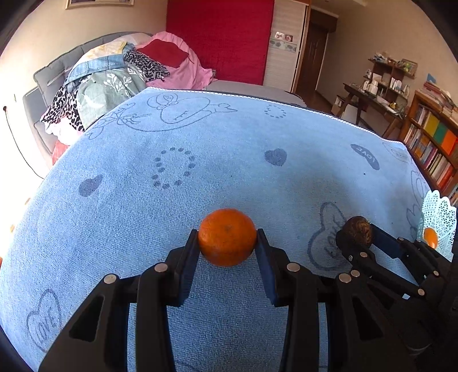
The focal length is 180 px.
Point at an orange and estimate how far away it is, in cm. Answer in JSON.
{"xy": [226, 237], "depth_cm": 10.2}
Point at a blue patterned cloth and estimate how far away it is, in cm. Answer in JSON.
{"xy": [169, 158], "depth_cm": 20.2}
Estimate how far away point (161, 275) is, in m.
0.070
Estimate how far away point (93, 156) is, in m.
0.192
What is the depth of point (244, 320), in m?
0.101
